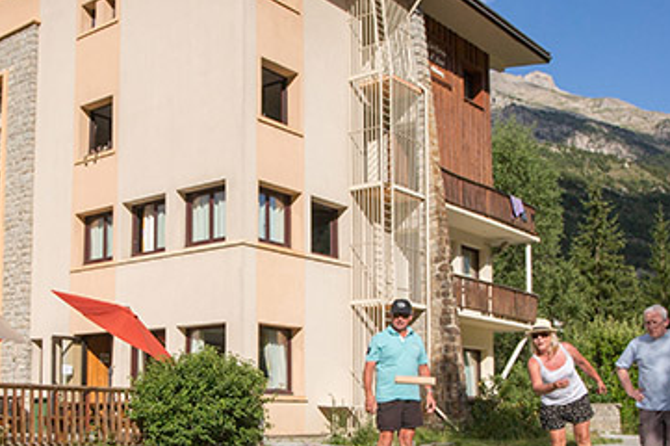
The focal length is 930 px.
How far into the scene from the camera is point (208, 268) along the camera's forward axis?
62.1ft

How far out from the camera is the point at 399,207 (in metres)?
23.2

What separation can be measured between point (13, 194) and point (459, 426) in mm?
12455

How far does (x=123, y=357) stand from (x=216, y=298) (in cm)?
287

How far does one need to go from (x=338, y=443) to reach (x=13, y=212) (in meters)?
10.5

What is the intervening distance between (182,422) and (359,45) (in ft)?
38.8

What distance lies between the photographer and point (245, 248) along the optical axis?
1849 centimetres

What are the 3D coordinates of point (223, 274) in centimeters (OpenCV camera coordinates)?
(-224, 103, 1867)

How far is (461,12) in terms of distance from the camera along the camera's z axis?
26233 millimetres

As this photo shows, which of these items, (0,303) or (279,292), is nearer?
(279,292)

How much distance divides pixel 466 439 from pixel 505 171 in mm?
27394

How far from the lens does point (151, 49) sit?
20.9 meters

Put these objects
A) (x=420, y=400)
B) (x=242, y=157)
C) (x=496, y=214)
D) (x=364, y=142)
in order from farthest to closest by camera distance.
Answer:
(x=496, y=214) → (x=364, y=142) → (x=242, y=157) → (x=420, y=400)

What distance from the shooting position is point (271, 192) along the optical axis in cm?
1998

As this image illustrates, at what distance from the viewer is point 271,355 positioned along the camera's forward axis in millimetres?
19255

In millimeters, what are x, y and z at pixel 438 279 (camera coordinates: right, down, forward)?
(2571, 1411, 23088)

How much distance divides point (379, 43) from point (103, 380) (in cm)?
1022

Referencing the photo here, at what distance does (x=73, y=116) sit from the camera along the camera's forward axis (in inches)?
879

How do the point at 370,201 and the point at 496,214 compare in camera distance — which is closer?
the point at 370,201

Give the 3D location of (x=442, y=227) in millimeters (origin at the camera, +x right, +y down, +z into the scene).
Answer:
(2715, 130, 23639)

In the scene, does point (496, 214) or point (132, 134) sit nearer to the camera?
point (132, 134)

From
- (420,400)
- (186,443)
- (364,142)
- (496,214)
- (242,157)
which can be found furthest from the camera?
(496,214)

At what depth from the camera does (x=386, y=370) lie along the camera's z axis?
8.86 metres
